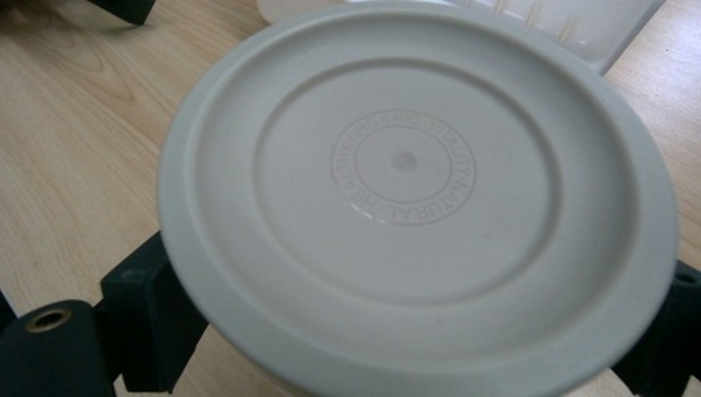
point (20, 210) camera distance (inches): 6.8
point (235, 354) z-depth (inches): 5.4
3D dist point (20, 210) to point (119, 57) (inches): 4.8
